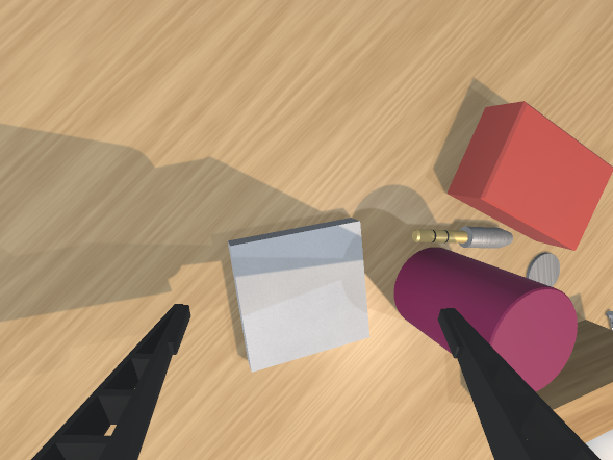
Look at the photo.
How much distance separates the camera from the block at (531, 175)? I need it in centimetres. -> 16.5
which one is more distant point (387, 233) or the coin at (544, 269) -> coin at (544, 269)
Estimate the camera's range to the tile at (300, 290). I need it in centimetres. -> 15.6
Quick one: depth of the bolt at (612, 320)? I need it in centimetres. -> 23.9
